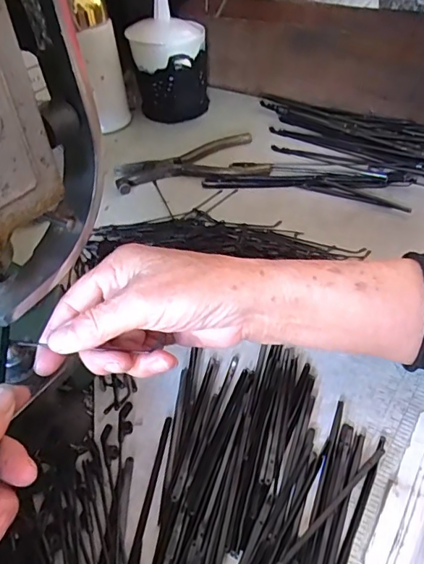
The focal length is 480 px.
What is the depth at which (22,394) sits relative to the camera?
9.92 inches

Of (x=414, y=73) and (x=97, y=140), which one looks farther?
(x=414, y=73)

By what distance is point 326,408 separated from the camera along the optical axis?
0.300 metres

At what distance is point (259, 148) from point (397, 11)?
20.6 centimetres

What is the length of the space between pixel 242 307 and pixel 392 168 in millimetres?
311

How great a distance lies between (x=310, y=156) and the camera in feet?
1.705

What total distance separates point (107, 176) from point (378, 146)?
0.290m

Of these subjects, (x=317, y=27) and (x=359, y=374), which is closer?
(x=359, y=374)

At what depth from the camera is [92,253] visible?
425 millimetres

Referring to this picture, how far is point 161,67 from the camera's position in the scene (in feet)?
1.814

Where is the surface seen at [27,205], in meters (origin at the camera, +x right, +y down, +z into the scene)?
(-0.079, -0.033, 0.209)

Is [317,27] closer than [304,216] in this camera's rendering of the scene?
No

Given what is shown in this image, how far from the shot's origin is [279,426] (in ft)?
0.946

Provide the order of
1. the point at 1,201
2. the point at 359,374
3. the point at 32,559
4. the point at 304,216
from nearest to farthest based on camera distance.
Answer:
the point at 1,201, the point at 32,559, the point at 359,374, the point at 304,216

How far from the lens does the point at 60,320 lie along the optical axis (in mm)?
270

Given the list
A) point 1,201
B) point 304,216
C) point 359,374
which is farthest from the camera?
point 304,216

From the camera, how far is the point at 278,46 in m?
0.597

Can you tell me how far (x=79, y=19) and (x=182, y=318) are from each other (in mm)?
428

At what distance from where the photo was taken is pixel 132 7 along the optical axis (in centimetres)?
57.4

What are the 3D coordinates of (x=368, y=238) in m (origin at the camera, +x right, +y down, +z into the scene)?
(0.136, -0.038, 0.417)

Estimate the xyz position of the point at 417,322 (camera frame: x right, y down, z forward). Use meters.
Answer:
(0.116, 0.023, 0.270)

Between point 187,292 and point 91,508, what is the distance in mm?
128

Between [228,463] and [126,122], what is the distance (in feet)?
1.503
